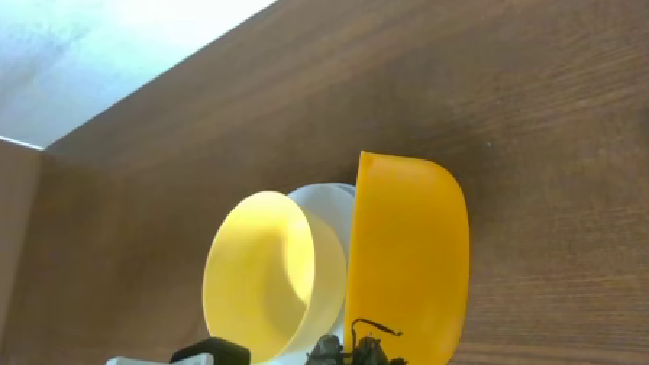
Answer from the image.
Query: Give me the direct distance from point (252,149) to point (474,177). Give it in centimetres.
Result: roughly 26.2 centimetres
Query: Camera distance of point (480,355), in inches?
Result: roughly 11.4 inches
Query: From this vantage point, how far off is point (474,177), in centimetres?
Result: roughly 32.6 centimetres
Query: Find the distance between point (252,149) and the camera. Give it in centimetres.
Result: roughly 51.1 centimetres
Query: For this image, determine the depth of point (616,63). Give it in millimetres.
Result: roughly 280 millimetres
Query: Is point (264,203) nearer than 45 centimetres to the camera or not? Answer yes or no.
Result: yes
